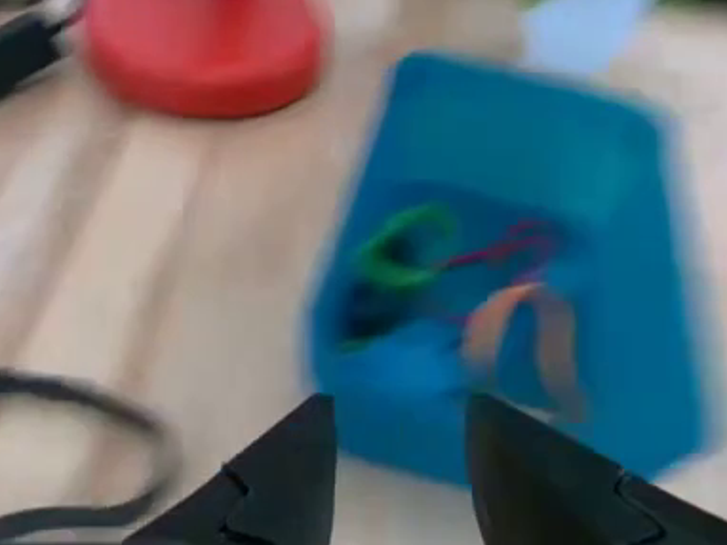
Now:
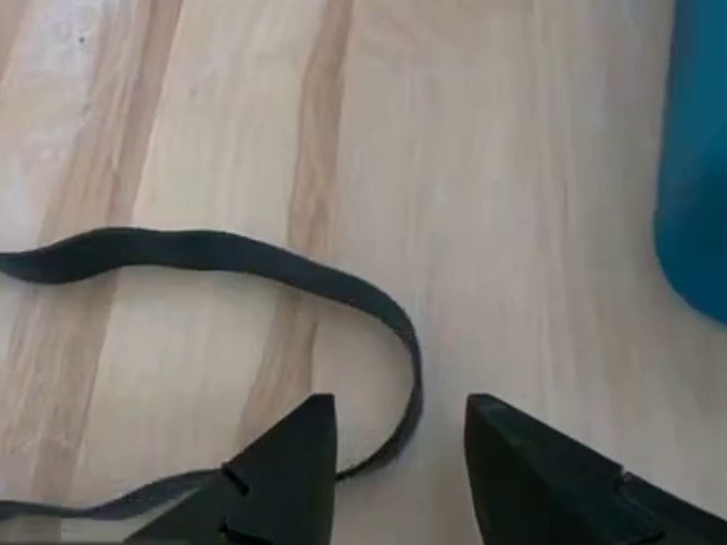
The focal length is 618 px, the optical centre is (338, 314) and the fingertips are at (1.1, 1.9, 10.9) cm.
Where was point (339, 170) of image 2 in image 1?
[155, 351]
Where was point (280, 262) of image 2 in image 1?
[107, 398]
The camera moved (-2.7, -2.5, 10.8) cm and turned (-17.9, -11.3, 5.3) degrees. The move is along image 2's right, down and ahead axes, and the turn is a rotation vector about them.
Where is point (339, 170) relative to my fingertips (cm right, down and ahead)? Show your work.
Same point in image 1: (155, 351)
Lens distortion: small
Corrected for the turn = (155, 351) rotated by (17.9, 11.3, -5.3) degrees = (275, 168)
Parallax in x = 275 - 339 = -64 px
Pixels from centre = 275 - 338 = -63 px
Depth = (focal length * move right - pixels from centre * move ahead) / parallax = (618 * (-2.7) - (-63) * 10.8) / (-64) = (-1668.6 - (-680.4)) / (-64) = -988.2 / (-64) = 15.4 cm
Right of the camera = (x - centre x) * depth / focal length = (339 - 338) * 15.4 / 618 = 0.0 cm
Down from the camera = (y - centre y) * depth / focal length = (170 - 314) * 15.4 / 618 = -3.6 cm
From the fingertips = (right, down, depth) - fingertips = (0.0, -3.6, 15.4) - (1.1, 1.9, 10.9) = (-1.1, -5.5, 4.5) cm
If I closed now, would that point be between the fingertips? no
